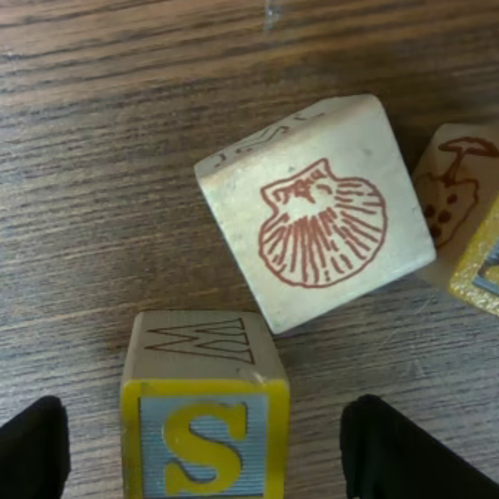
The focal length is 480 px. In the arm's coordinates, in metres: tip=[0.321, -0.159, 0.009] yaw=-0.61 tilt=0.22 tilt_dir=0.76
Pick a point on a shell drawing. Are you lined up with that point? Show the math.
Shell drawing: pixel (323, 232)
Spot straight below the gripper: (209, 421)
Error right in the image ≈ 0.017 m
Error up in the image ≈ 0.040 m
Image right, in the arm's axes = (cos(yaw), sin(yaw)) = (cos(-0.61), sin(-0.61)) = (0.820, -0.573)
Image up, in the arm's axes = (-sin(yaw), cos(yaw)) = (0.573, 0.820)
Move = error right * image right + error up * image up = 0.017 * (0.820, -0.573) + 0.040 * (0.573, 0.820) = (0.037, 0.023) m
Goal = tip + move = (0.321, -0.159) + (0.037, 0.023) = (0.358, -0.136) m
Length of the move = sqrt(0.037^2 + 0.023^2) = 0.044 m
Lined up (within 0.02 m)? 0.044 >= 0.02, so no
